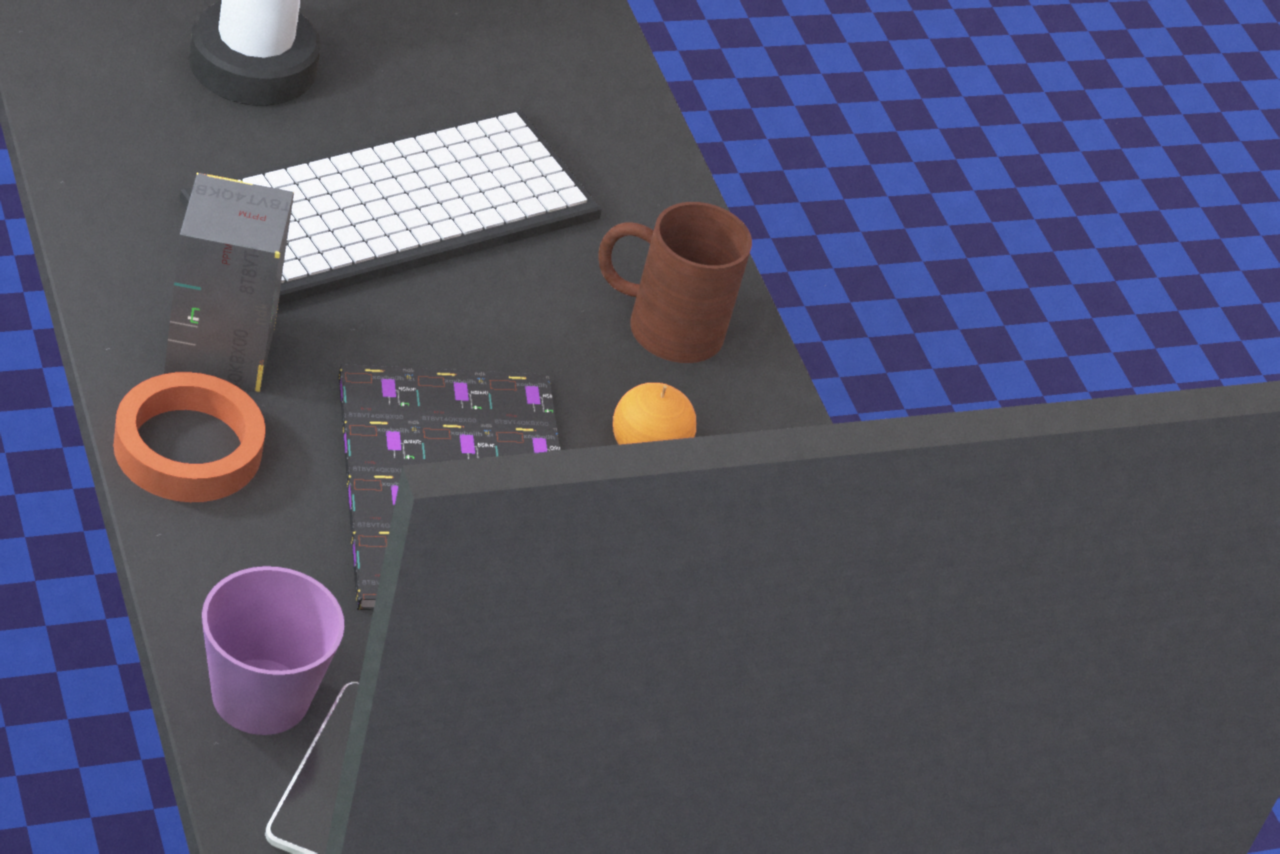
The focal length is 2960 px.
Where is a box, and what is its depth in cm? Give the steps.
Position in the image: (228, 280)
Opposite edges: (213, 375), (242, 181)
Size in pixels = sqrt((242 - 213)^2 + (375 - 181)^2) = 196 px
Physical size: about 14.3 cm
Depth = focal length * physical size / size in pixels = 2960 * 14.3 / 196 = 216.0 cm
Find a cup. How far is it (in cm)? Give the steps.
Position in the image: (271, 639)
Opposite edges: (225, 719), (296, 571)
Size in pixels = sqrt((296 - 225)^2 + (719 - 571)^2) = 164 px
Physical size: about 10.4 cm
Depth = focal length * physical size / size in pixels = 2960 * 10.4 / 164 = 187.7 cm
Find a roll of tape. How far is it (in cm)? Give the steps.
Position in the image: (185, 475)
Opposite edges: (115, 429), (262, 445)
Size in pixels = sqrt((262 - 115)^2 + (445 - 429)^2) = 148 px
Physical size: about 10.1 cm
Depth = focal length * physical size / size in pixels = 2960 * 10.1 / 148 = 202.0 cm
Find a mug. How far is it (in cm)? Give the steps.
Position in the image: (683, 279)
Opposite edges: (645, 348), (688, 202)
Size in pixels = sqrt((688 - 645)^2 + (348 - 202)^2) = 152 px
Physical size: about 11.4 cm
Depth = focal length * physical size / size in pixels = 2960 * 11.4 / 152 = 222.0 cm
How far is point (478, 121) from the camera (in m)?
2.361
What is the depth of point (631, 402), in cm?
211.8
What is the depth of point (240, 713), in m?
1.886
